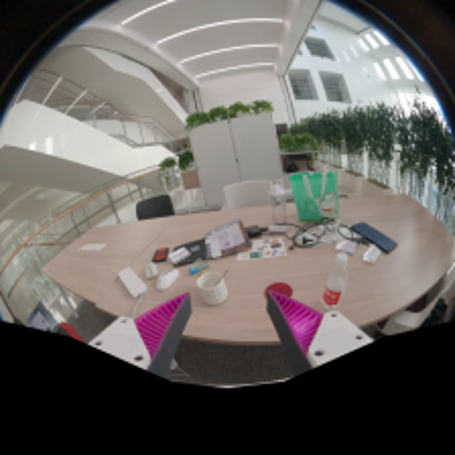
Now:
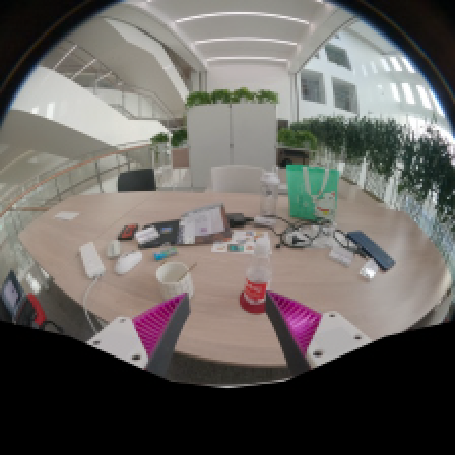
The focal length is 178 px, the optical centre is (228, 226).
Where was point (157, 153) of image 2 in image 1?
[167, 177]
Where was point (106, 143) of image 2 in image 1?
[114, 173]
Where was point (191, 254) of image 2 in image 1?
[221, 265]
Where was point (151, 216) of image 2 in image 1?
[178, 238]
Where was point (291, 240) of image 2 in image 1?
[301, 241]
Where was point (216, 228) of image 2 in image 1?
[237, 241]
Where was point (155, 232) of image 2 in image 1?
[186, 252]
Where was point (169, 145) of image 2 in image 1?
[178, 168]
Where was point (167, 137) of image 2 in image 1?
[174, 160]
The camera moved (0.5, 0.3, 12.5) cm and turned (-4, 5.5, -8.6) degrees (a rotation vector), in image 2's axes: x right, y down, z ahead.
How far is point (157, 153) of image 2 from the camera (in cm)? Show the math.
Match in image 1: (167, 177)
Lens distortion: too large to triangulate
Estimated depth ≈ 330.8 cm
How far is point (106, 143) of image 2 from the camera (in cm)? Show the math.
Match in image 1: (114, 173)
Lens distortion: too large to triangulate
Estimated depth ≈ 332.9 cm
